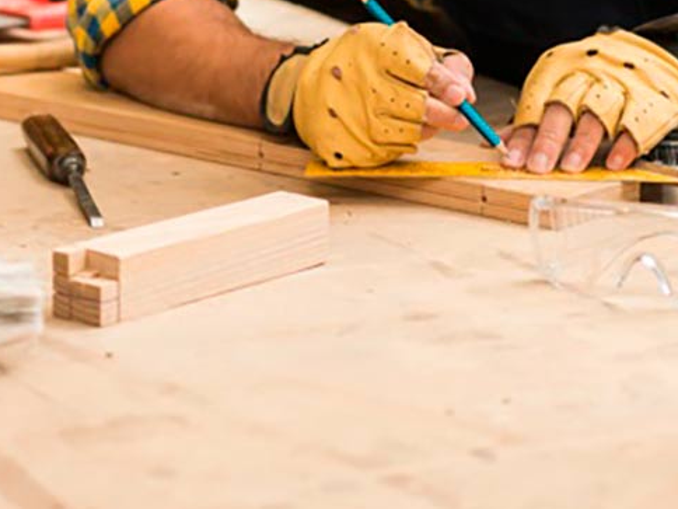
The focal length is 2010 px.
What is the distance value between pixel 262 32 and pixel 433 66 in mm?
712

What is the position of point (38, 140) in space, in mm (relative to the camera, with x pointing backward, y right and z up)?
(-2225, -332, 125)

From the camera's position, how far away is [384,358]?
1.65 meters

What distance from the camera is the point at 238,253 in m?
1.82

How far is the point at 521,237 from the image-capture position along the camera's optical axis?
1.97 meters

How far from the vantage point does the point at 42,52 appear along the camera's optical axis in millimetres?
2621

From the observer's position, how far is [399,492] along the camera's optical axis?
140 cm

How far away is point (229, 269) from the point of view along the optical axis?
5.95 feet

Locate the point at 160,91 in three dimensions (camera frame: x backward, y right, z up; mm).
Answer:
(-2415, -215, 195)

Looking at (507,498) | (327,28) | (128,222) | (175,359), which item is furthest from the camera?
(327,28)

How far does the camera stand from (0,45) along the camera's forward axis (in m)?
2.64

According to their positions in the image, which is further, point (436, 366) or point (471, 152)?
point (471, 152)

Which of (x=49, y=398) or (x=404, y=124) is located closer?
(x=49, y=398)

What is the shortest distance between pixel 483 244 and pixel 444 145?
288 mm

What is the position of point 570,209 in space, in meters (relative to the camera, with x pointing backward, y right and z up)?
(-1.89, 0.22, 0.04)

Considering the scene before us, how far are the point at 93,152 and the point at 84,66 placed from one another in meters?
0.25

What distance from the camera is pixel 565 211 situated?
190 cm

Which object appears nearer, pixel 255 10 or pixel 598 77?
pixel 598 77

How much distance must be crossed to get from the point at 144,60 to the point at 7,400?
0.94 metres

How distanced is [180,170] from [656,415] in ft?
2.80

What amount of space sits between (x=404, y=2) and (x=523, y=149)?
774 mm

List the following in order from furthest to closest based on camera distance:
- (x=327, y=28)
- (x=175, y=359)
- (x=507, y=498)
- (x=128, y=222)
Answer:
(x=327, y=28) > (x=128, y=222) > (x=175, y=359) > (x=507, y=498)

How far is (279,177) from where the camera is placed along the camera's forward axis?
2.23 metres
